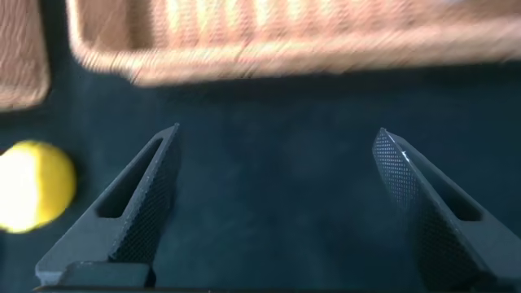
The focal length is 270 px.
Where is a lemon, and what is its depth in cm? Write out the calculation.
Pixel: (37, 168)
Endpoints: (38, 142), (38, 226)
Size in the image = 226 - 142 = 84 px
Actual size ≈ 8.2 cm
Depth = focal length × actual size / size in the image = 270 × 8.2 / 84 = 26.4 cm
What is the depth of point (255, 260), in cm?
26.7
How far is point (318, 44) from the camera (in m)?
0.179
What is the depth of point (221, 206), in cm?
26.8
